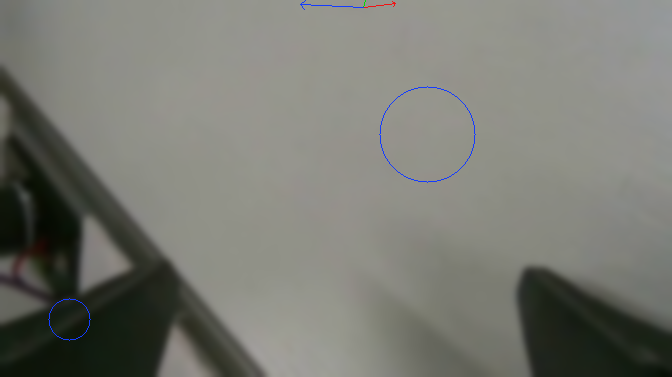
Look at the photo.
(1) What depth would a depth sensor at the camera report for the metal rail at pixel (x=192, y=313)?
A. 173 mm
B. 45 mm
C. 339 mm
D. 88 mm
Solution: C
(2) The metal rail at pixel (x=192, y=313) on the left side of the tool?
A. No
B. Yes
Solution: B
